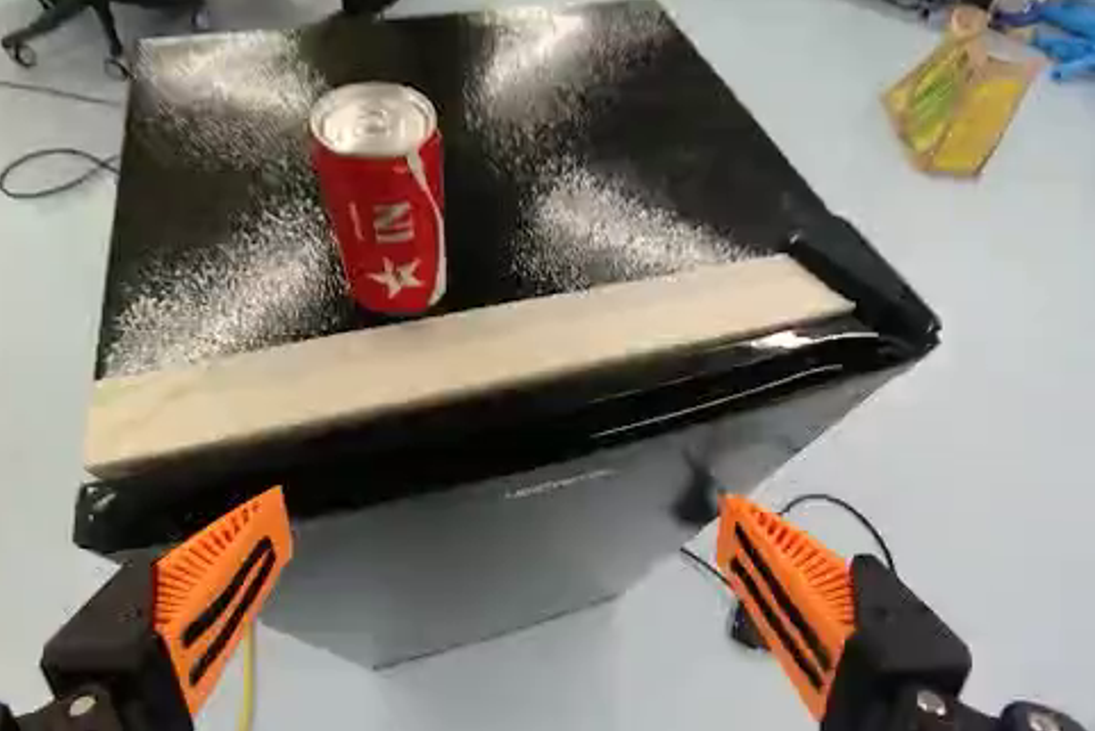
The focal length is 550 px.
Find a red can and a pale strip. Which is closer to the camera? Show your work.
Red can: at (376, 128), depth ≈ 24.0 cm
Pale strip: at (306, 388), depth ≈ 28.4 cm
Comparison: 24.0 < 28.4
Closer: red can
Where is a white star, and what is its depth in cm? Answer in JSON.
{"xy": [397, 276], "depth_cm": 29.3}
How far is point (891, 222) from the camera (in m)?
1.611
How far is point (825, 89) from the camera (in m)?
1.961
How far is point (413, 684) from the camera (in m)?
0.892
